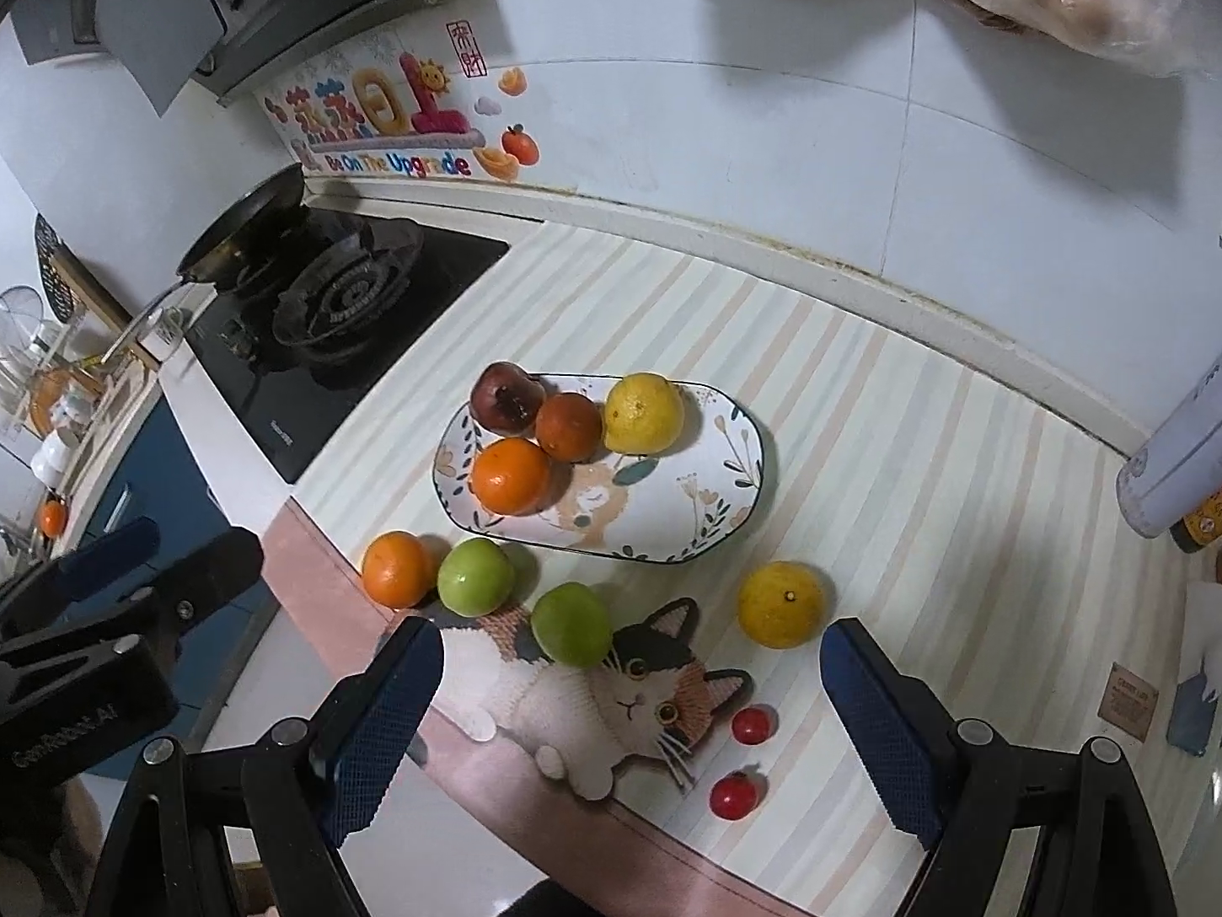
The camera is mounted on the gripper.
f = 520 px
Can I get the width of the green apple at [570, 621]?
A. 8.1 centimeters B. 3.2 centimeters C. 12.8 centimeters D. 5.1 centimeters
D
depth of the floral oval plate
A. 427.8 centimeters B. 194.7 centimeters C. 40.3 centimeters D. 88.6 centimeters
C
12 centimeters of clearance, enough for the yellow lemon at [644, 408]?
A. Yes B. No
A
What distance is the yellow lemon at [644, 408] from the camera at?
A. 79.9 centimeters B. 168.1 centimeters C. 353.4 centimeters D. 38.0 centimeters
D
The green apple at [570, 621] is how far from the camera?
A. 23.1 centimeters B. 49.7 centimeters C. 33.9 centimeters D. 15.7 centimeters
C
